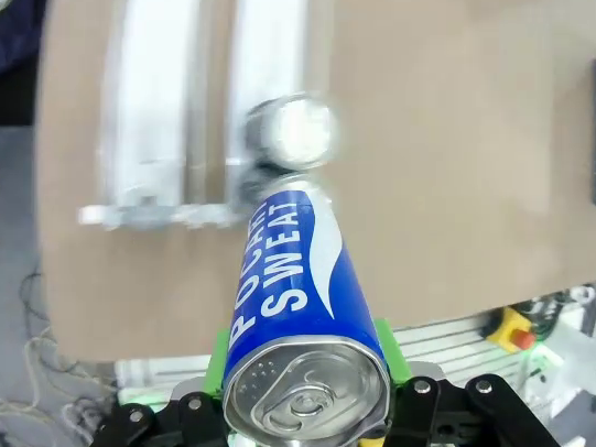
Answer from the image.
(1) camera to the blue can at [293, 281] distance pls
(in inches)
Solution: 5.0 in
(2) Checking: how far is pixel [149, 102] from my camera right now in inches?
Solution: 14.4 in
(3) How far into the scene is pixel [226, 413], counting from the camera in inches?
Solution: 4.1 in
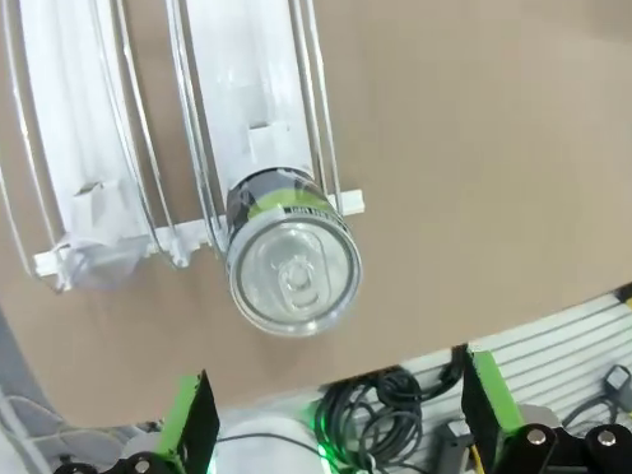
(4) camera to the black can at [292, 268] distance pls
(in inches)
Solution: 7.2 in
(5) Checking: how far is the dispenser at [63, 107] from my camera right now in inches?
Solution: 10.6 in
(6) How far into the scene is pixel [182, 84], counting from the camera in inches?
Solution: 11.1 in
